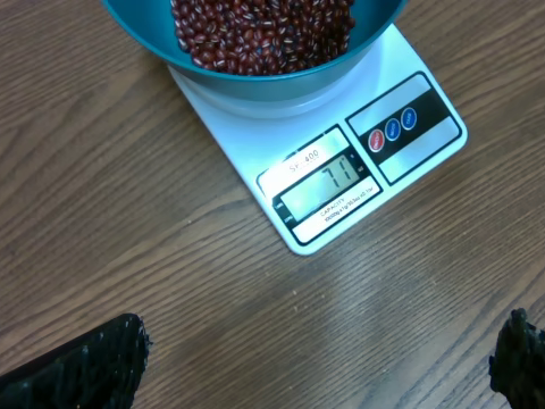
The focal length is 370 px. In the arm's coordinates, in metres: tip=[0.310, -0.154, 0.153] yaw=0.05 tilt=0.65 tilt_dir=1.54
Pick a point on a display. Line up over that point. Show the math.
Display: pixel (332, 180)
Where the gripper would land: (311, 298)
Gap right in the picture ~ 0.012 m
Gap up in the picture ~ 0.079 m
Picture right, in the arm's axes = (cos(yaw), sin(yaw)) = (cos(0.05), sin(0.05)) = (0.999, 0.050)
Picture up, in the arm's axes = (-sin(yaw), cos(yaw)) = (-0.050, 0.999)
Move = gap right * picture right + gap up * picture up = 0.012 * (0.999, 0.050) + 0.079 * (-0.050, 0.999) = (0.008, 0.080) m
Goal = tip + move = (0.310, -0.154) + (0.008, 0.080) = (0.318, -0.074) m
Distance to move = sqrt(0.008**2 + 0.080**2) = 0.080 m
Already lined up (within 0.02 m)? 0.080 >= 0.02, so no
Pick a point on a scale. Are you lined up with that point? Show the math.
Scale: pixel (329, 149)
Where the gripper would land: (311, 298)
Gap right in the picture ~ 0.011 m
Gap up in the picture ~ 0.100 m
Picture right, in the arm's axes = (cos(yaw), sin(yaw)) = (cos(0.05), sin(0.05)) = (0.999, 0.050)
Picture up, in the arm's axes = (-sin(yaw), cos(yaw)) = (-0.050, 0.999)
Move = gap right * picture right + gap up * picture up = 0.011 * (0.999, 0.050) + 0.100 * (-0.050, 0.999) = (0.006, 0.100) m
Goal = tip + move = (0.310, -0.154) + (0.006, 0.100) = (0.316, -0.054) m
Distance to move = sqrt(0.006**2 + 0.100**2) = 0.100 m
Lined up (within 0.02 m)? 0.100 >= 0.02, so no
